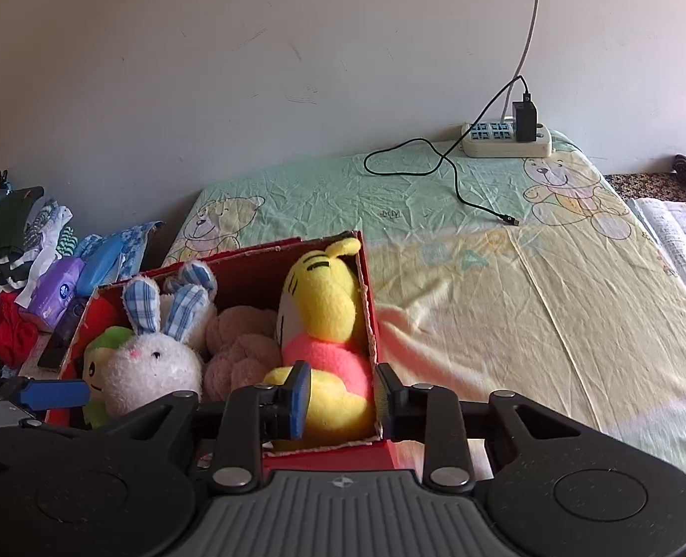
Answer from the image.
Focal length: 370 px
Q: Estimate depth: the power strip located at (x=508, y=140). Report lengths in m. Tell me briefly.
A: Depth: 0.585 m.
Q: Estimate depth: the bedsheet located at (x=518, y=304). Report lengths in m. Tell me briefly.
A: Depth: 0.388 m.
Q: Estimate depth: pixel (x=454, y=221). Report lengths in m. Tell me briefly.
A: Depth: 0.508 m.
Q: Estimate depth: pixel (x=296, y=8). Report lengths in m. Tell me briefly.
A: Depth: 0.508 m.
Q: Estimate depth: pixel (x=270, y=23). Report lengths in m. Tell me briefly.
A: Depth: 0.526 m.
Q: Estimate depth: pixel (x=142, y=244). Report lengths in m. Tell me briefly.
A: Depth: 0.667 m.
